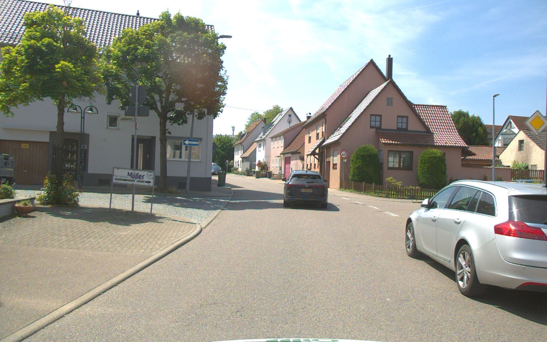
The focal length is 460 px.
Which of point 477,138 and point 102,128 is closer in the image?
point 102,128

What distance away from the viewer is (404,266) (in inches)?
302

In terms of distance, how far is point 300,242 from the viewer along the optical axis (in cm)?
1002

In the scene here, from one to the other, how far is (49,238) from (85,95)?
5.89 meters

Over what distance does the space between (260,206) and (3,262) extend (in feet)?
42.0

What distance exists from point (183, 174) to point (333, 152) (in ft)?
50.1

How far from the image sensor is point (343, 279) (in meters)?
6.65

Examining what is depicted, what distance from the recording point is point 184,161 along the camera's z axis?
2527 cm

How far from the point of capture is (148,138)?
2540 cm

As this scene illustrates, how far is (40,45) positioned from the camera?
501 inches

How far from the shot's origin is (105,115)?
24068 mm

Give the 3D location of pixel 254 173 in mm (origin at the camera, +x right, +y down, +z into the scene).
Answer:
(-3818, 760, 75425)

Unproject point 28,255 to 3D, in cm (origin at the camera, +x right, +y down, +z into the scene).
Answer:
(-391, 131, 721)

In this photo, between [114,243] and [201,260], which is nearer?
[201,260]

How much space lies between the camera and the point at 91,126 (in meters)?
23.9

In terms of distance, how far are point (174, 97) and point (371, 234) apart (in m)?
16.7

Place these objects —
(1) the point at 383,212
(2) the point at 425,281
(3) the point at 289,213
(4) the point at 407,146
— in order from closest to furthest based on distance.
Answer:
(2) the point at 425,281, (3) the point at 289,213, (1) the point at 383,212, (4) the point at 407,146

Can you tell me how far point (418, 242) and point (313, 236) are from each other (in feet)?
10.3

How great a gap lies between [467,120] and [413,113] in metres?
16.1

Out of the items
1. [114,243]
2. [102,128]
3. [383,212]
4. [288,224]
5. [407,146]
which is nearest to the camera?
[114,243]

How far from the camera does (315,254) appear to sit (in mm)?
8612

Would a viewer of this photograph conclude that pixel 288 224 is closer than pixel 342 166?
Yes

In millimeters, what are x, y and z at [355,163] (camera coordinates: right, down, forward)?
(5534, -335, 32665)
